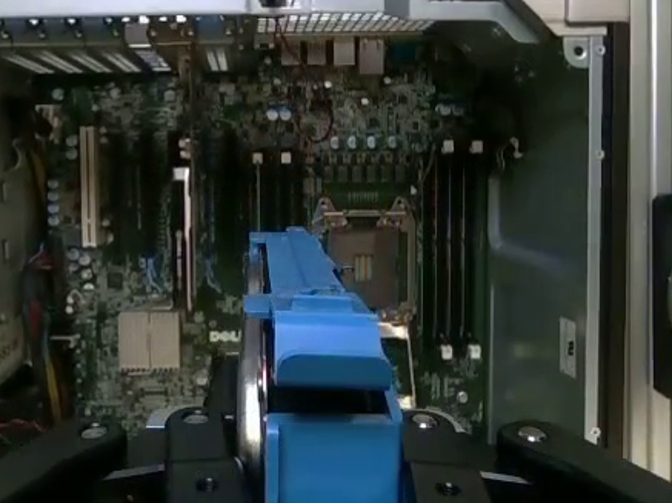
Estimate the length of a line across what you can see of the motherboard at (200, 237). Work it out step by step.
Actual size ≈ 31.9 cm
Endpoints: (47, 237), (483, 239)
Size in the image = sqrt((483 - 47)^2 + (239 - 237)^2) = 436 px
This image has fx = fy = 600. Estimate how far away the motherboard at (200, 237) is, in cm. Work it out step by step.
Distance from the camera = focal length * actual size / size in the image = 600 * 31.9 / 436 = 43.9 cm
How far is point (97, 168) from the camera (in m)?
0.431
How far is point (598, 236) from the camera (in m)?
0.300
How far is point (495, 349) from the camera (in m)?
0.434
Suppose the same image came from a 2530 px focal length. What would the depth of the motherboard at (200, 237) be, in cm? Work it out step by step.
Distance from the camera = focal length * actual size / size in the image = 2530 * 31.9 / 436 = 185.1 cm
